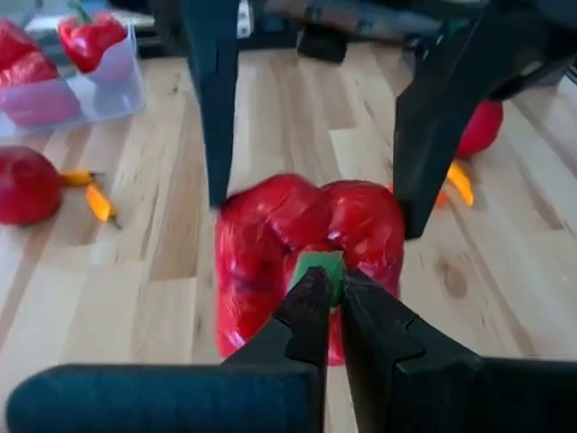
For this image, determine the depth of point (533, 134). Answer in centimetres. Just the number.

41

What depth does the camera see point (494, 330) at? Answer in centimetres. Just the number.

27

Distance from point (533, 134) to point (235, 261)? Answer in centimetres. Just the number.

41

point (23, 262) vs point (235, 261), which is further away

point (23, 262)

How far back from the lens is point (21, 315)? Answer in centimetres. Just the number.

29

